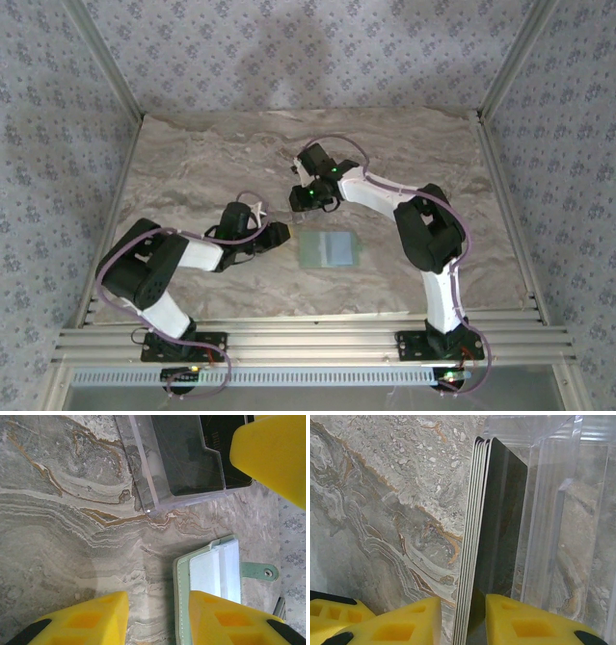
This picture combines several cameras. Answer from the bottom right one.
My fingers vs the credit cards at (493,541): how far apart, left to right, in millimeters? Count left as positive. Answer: -12
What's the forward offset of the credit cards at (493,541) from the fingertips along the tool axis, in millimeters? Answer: 10
